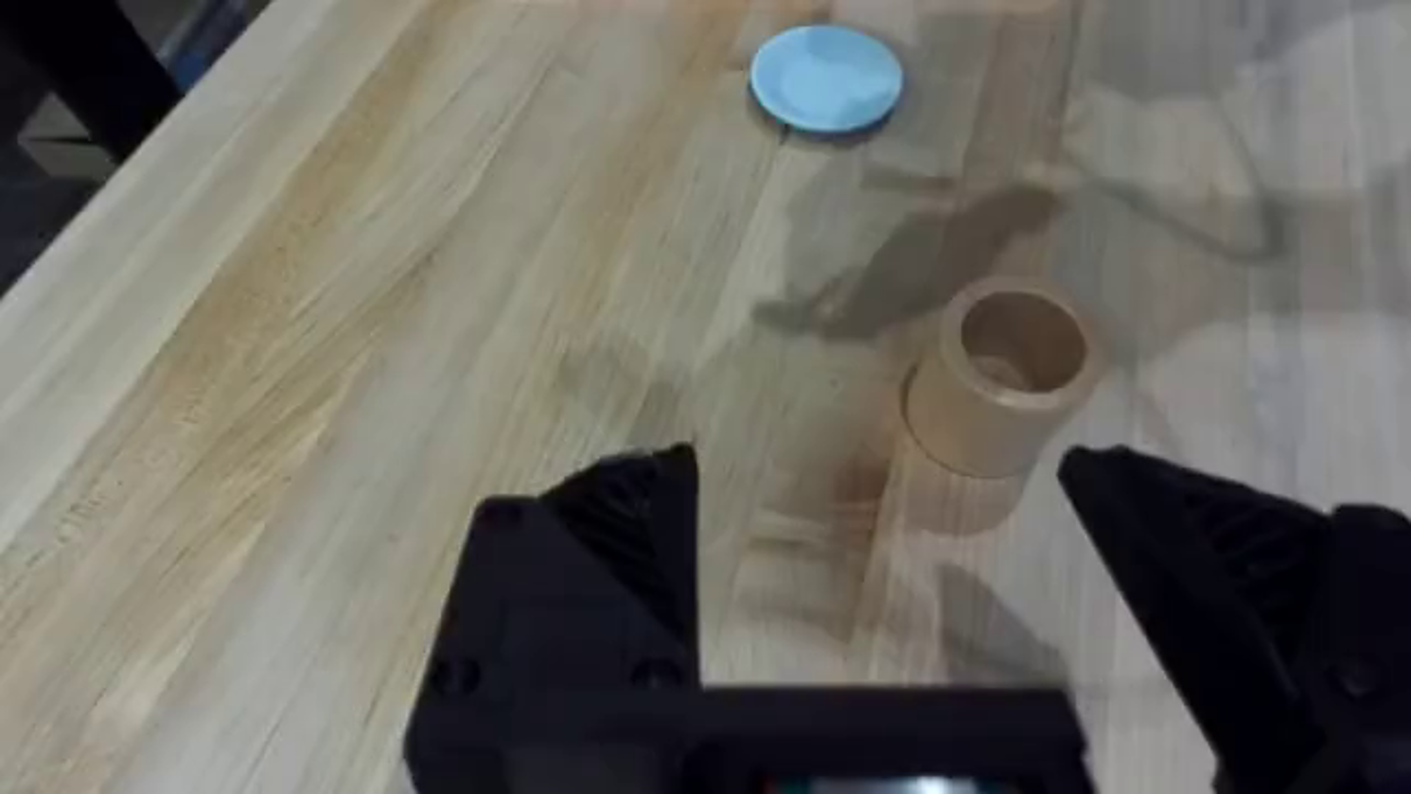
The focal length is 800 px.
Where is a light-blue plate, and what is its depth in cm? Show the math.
Location: (825, 73)
Edge pixels: (750, 79), (902, 79)
Size in pixels = 902 - 750 = 152 px
Actual size ≈ 8.0 cm
Depth = focal length · actual size / size in pixels = 800 · 8.0 / 152 = 42.1 cm
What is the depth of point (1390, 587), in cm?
12.1
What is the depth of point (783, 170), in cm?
40.5
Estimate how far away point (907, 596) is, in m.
0.302
